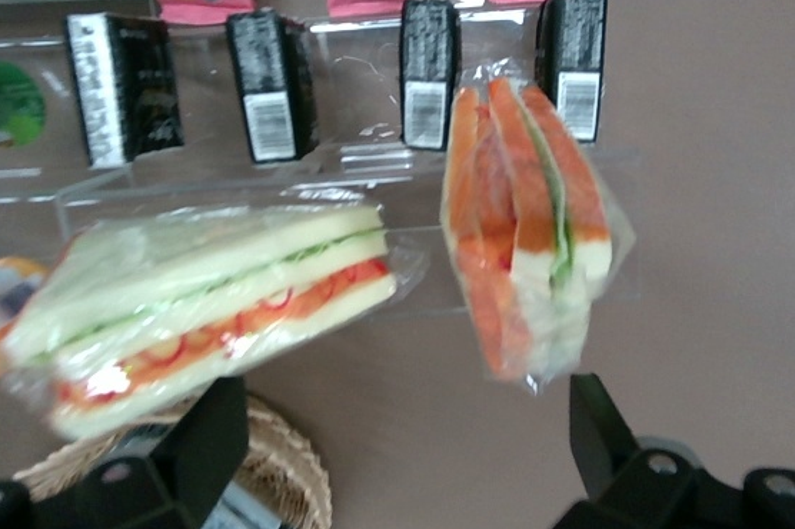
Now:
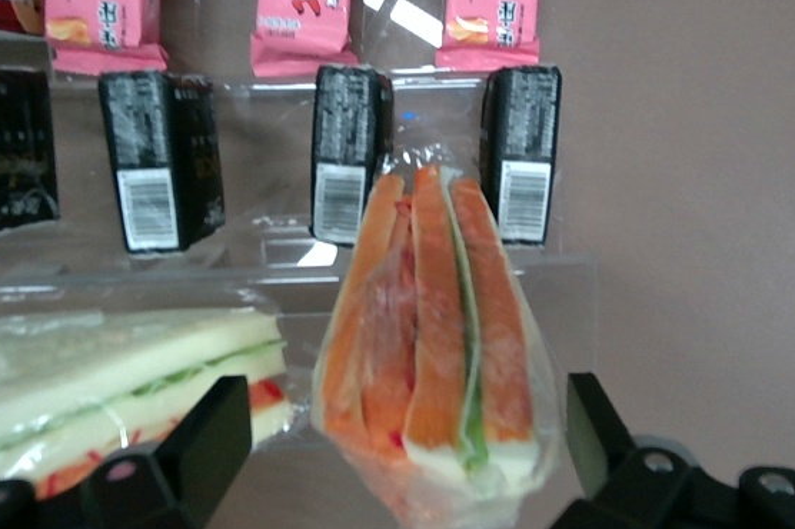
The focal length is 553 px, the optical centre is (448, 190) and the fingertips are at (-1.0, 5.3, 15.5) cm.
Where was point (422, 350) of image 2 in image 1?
[518, 197]
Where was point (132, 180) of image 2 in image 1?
[256, 103]
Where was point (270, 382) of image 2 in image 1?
[378, 260]
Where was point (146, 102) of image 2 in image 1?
[265, 37]
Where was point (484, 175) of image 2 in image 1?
[542, 86]
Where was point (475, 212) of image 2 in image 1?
[542, 108]
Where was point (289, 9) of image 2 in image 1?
out of view
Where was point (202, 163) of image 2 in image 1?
[305, 89]
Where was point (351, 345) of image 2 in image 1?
[465, 198]
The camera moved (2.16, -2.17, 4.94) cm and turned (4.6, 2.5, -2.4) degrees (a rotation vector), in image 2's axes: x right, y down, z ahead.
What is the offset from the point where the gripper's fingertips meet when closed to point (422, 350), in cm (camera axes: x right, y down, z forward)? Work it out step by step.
In image 1: (518, 197)
Lens distortion: small
With the camera's turn undone = (518, 197) rotated by (-4.6, -2.5, 2.4) degrees = (493, 244)
Disparity in y = 244 - 350 = -106 px
Pixels from centre = 244 - 190 = 54 px
Depth = (focal length * move down - pixels from centre * move ahead) / disparity = (553 * (-2.17) - 54 * 4.94) / (-106) = (-1200.01 - 266.76) / (-106) = -1466.77 / (-106) = 13.8 cm
Right of the camera = (x - centre x) * depth / focal length = (422 - 448) * 13.8 / 553 = -0.6 cm
Down from the camera = (y - centre y) * depth / focal length = (350 - 190) * 13.8 / 553 = 4.0 cm
Offset = (right, down, depth) - fingertips = (-0.6, 4.0, 13.8) - (-1.0, 5.3, 15.5) = (0.4, -1.3, -1.7) cm
Would closing now pinch that exact spot? maybe
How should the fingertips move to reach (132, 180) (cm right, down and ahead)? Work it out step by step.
In image 1: (256, 103)
Lens distortion: small
With the camera's turn undone = (256, 103) rotated by (-4.6, -2.5, 2.4) degrees = (234, 139)
Disparity in x = 234 - 132 = 102 px
Pixels from centre = 234 - 448 = -214 px
Depth = (focal length * move right - pixels from centre * move ahead) / disparity = (553 * 2.16 - (-214) * 4.94) / 102 = (1194.48 - (-1057.16)) / 102 = 2251.64 / 102 = 22.1 cm
Right of the camera: about -12.8 cm
Down from the camera: about -0.4 cm
Offset = (right, down, depth) - fingertips = (-12.8, -0.4, 22.1) - (-1.0, 5.3, 15.5) = (-11.8, -5.7, 6.6) cm
Would closing now pinch that exact spot? no
